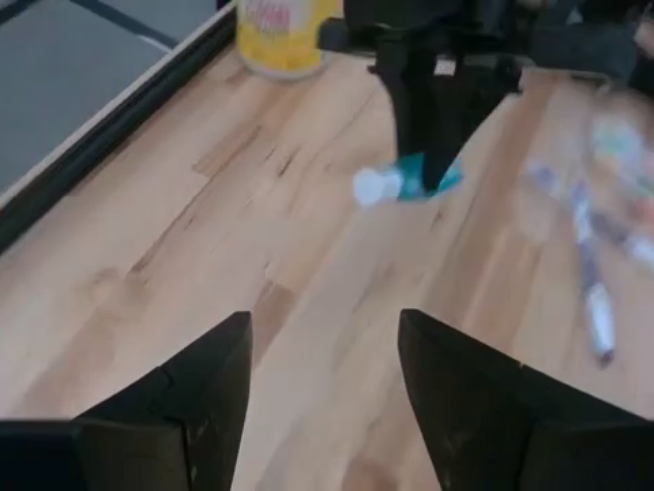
Of the point at (x=299, y=236) and the point at (x=262, y=347), is the latter farther from the camera? Return a boolean. False
Compute the depth of the point at (x=45, y=306) in camera coordinates. In cm, please. Roughly 32.8 cm
Who's farther from the camera here, the point at (x=248, y=59) or the point at (x=439, y=341)? The point at (x=248, y=59)
Is it the point at (x=83, y=179) or the point at (x=271, y=435) that's closer to the camera? The point at (x=271, y=435)
